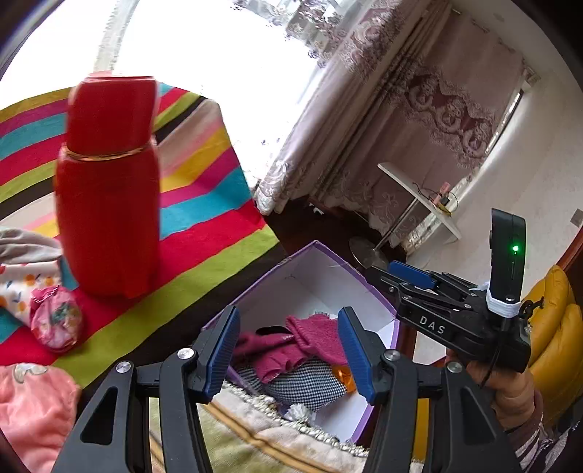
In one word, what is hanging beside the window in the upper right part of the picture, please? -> Curtains
Distance of the spot at (371, 198) from the lens? I need it in cm. Digits only. -> 185.5
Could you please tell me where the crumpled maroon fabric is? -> It is inside the purple bin with the pale interior.
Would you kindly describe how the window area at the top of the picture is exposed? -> It is overexposed, with the bright daylight washed out to white.
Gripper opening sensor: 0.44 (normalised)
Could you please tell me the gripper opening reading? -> 0.44 (normalised)
How far is the striped cloth @ (204, 218) from me, looking through this camera? I need it in cm. Digits only. -> 36.2
